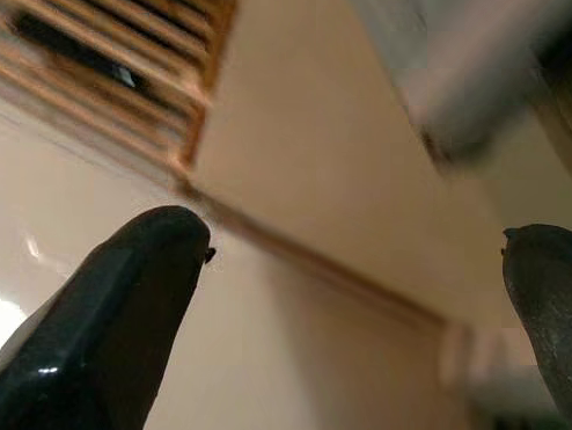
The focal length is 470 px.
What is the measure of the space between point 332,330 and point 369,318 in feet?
0.251

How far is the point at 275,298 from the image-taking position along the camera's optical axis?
0.856m

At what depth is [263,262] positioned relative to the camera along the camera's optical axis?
0.879 meters

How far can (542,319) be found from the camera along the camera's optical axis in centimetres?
8.5

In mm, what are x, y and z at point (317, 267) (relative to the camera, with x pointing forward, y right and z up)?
(899, 61, -99)

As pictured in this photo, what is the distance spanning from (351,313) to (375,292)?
0.065 m

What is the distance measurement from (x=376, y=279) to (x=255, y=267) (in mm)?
222

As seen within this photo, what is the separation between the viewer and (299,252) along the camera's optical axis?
35.36 inches

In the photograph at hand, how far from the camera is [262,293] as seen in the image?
85.3cm

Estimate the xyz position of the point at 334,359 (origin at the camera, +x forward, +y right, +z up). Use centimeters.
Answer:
(84.4, 8.6, -25.7)

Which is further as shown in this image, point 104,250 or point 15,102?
point 15,102

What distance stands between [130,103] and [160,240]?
0.854 metres

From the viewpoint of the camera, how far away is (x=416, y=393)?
845mm

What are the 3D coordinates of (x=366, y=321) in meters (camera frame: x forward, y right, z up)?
(0.880, 0.151, -0.199)

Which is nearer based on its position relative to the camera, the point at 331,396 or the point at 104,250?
the point at 104,250

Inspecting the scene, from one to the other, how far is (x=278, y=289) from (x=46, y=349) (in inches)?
32.05

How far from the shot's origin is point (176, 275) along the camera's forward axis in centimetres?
8.9

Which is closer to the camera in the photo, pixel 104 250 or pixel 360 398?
pixel 104 250

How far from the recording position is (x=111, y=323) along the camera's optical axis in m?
0.064

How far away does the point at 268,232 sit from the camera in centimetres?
89.2
